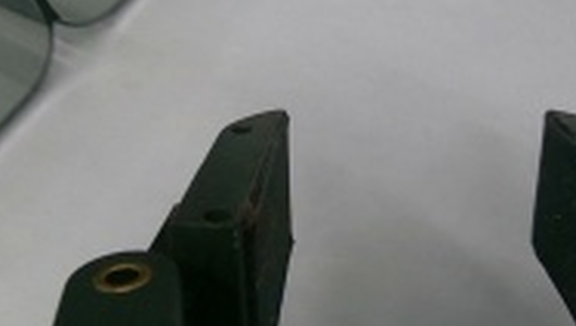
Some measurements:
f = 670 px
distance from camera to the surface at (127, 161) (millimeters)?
Depth: 142 millimeters.
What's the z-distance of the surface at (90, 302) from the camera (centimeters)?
Around 6.5 centimeters.
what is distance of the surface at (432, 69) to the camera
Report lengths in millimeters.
Its depth is about 143 millimeters.
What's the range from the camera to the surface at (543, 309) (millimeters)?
Estimated at 113 millimeters.
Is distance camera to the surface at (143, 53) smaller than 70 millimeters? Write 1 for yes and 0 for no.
0
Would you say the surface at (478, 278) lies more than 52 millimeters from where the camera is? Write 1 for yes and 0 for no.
1
